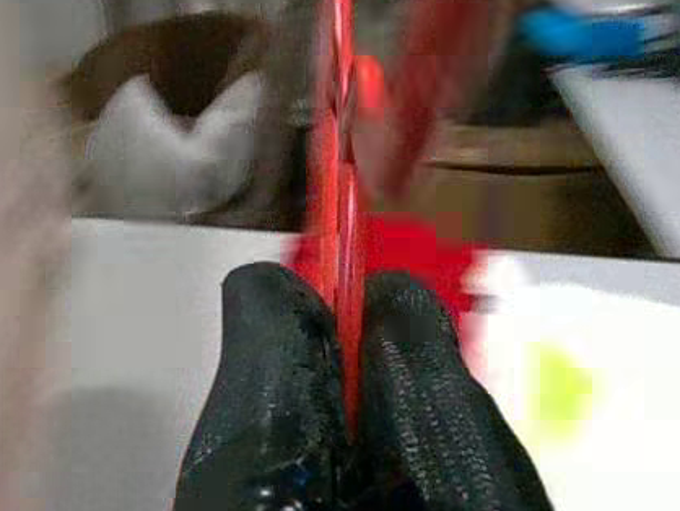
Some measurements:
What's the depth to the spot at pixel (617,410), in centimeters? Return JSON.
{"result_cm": 37.3}
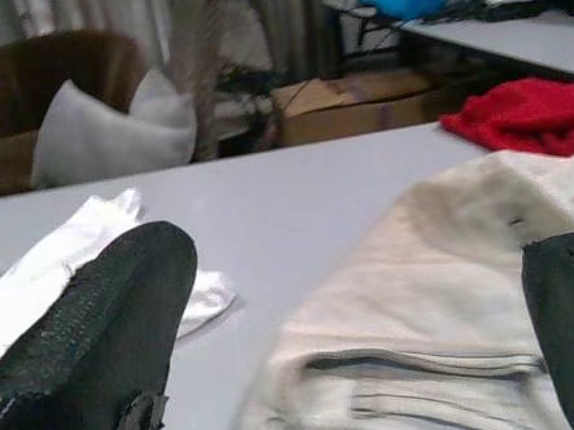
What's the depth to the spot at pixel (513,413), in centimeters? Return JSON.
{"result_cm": 23.5}
